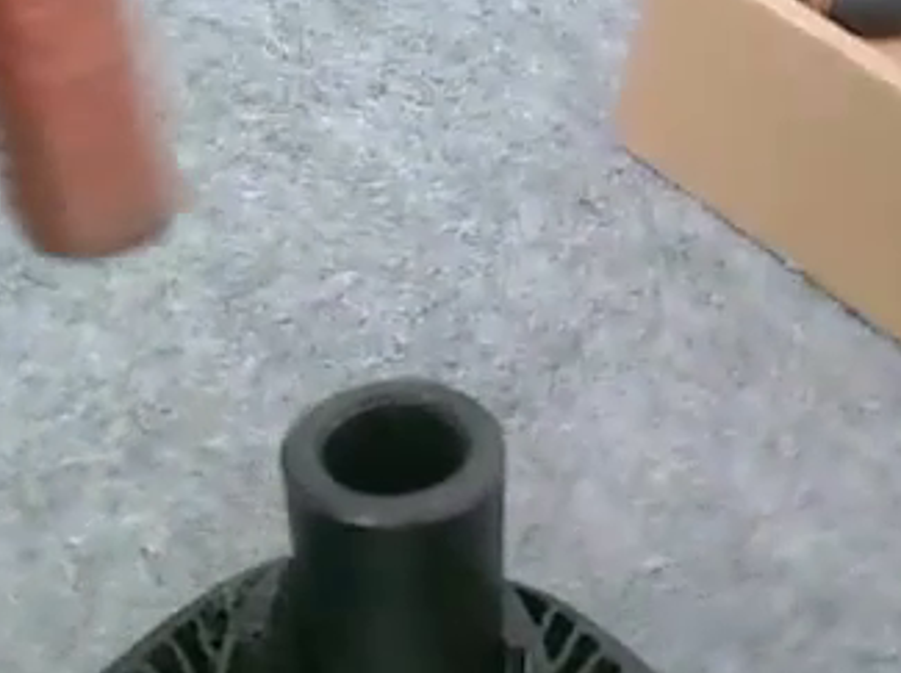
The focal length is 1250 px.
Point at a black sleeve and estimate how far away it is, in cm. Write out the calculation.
Location: (389, 544)
Edge pixels: (303, 587), (502, 584)
Size in the image = sqrt((502 - 303)^2 + (587 - 584)^2) = 199 px
True size: about 1.9 cm
Depth = focal length * true size / size in the image = 1250 * 1.9 / 199 = 11.9 cm
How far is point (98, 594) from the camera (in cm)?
26.3
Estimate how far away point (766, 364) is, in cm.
32.4
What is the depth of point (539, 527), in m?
0.28
